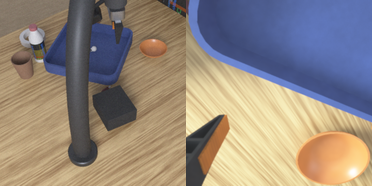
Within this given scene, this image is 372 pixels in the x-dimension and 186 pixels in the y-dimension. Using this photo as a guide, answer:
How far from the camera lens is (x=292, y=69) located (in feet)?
0.762

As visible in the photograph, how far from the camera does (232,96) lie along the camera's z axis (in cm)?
26.8

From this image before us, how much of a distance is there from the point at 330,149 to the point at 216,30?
0.232m

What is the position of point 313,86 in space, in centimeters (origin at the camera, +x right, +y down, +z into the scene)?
(4.0, -0.7, 21.3)

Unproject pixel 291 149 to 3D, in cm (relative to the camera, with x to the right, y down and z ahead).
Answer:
(2.0, 9.2, 30.4)

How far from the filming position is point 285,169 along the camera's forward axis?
327 mm

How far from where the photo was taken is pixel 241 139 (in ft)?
0.994

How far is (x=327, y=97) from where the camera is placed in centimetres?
20.3

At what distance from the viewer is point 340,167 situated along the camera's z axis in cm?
30.1

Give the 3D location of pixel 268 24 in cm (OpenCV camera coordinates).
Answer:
(-1.1, -7.8, 21.4)

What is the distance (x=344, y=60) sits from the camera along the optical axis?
22.3 cm

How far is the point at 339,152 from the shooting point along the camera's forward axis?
0.292 metres

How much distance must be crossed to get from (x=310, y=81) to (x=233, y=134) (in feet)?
0.503

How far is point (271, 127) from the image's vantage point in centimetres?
28.6
